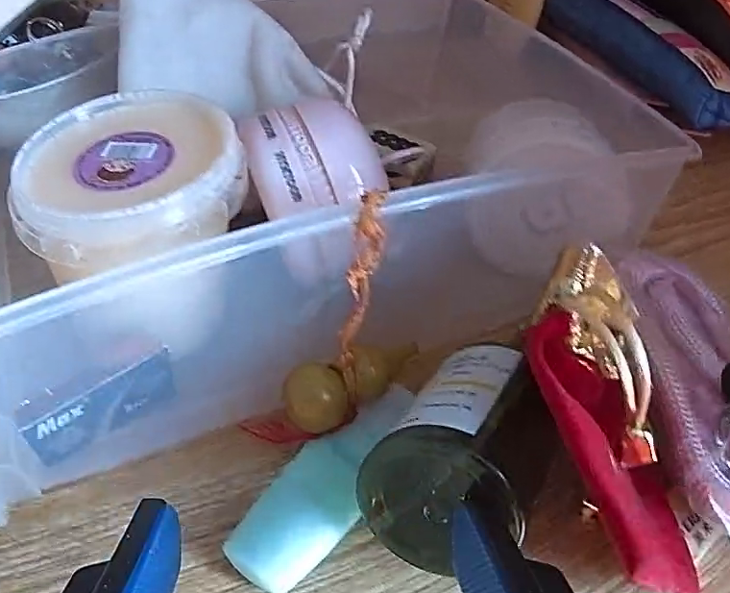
farthest of the mint-green tube at <300, 510> and point <595, 79>: point <595, 79>
farthest of the small yellow gourd charm at <333, 385> and the dark green bottle at <439, 472>: the small yellow gourd charm
farthest of the lidded tub at <127, 164> and the white cloth pouch at <204, 30>: the white cloth pouch
farthest of point <182, 415> and point <326, 85>: point <326, 85>
